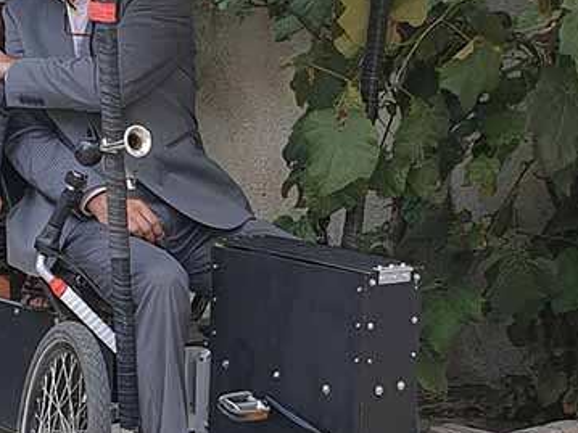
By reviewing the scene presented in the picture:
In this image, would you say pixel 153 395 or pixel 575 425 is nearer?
pixel 153 395

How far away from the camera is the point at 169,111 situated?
18.0ft

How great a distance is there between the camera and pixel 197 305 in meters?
5.42

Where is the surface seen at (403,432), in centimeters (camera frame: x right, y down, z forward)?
(26, 49, 489)

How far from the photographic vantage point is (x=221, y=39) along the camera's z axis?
266 inches

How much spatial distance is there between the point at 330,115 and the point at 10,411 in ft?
3.62

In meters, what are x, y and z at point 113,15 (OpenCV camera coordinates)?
(-0.37, -0.43, 4.64)

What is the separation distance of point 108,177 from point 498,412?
202cm

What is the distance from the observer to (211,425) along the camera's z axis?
5144 mm

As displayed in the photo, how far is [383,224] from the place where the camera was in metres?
6.29

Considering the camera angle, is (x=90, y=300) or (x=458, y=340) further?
(x=458, y=340)

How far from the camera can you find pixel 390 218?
20.5 feet

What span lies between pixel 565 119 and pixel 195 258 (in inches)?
40.6

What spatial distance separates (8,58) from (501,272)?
1.49 m

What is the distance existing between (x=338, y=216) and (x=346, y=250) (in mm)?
1208

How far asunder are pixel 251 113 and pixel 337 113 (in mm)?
1162

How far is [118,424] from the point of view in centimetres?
499

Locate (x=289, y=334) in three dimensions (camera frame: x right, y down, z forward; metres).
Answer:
(0.00, 0.27, 4.95)

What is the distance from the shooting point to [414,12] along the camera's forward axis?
220 inches

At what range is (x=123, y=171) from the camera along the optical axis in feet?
15.7
